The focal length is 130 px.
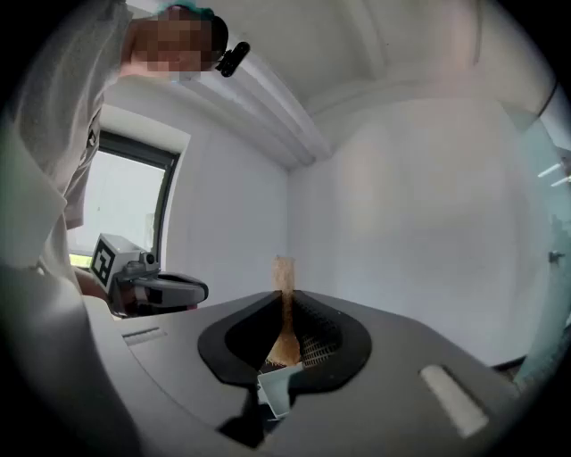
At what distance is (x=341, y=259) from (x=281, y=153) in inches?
45.22

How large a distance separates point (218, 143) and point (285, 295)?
3.735ft

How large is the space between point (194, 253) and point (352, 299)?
1181 mm

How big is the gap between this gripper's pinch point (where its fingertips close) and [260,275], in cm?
107.3

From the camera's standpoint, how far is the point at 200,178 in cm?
76.5

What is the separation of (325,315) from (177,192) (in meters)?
0.91

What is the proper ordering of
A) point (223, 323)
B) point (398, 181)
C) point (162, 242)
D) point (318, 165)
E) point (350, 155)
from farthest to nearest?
point (318, 165) > point (350, 155) > point (398, 181) > point (162, 242) > point (223, 323)

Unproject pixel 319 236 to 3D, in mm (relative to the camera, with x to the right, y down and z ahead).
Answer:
(301, 97, 1204)

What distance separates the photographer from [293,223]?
139.9cm

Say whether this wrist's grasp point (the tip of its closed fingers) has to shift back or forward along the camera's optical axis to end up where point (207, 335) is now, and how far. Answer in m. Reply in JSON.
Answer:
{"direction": "back", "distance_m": 0.066}

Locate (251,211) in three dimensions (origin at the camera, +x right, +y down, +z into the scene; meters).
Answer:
(-0.292, -0.118, 1.082)

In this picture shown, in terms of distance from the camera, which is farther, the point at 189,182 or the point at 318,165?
the point at 318,165

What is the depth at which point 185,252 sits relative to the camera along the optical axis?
66.7 centimetres

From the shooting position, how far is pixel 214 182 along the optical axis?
845mm

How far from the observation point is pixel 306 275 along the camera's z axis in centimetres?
123.2

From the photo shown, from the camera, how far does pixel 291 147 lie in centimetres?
116.2

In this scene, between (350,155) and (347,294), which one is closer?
(347,294)

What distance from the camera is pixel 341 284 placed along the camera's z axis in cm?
101.7

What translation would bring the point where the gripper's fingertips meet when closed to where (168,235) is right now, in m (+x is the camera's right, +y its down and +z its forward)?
(-0.643, 0.001, 0.493)

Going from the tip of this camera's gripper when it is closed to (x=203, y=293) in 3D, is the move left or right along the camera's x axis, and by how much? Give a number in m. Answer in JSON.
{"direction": "left", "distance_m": 0.107}

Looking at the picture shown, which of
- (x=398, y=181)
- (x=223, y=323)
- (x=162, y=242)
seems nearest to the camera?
(x=223, y=323)

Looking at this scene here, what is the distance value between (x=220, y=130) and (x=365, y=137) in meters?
1.25

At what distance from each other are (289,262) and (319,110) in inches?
77.94

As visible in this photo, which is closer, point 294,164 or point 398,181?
point 398,181

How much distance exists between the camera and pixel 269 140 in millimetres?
1098

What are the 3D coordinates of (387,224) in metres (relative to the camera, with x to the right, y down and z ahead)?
(0.746, -0.007, 0.863)

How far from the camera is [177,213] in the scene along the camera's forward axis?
2.132 feet
